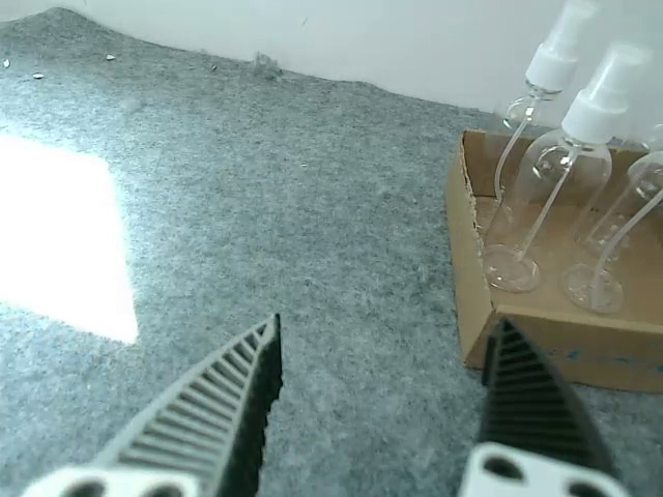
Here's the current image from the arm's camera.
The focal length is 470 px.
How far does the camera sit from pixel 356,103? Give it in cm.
44.0 centimetres
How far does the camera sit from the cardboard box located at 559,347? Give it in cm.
22.4 centimetres
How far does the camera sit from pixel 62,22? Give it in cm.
49.1 centimetres
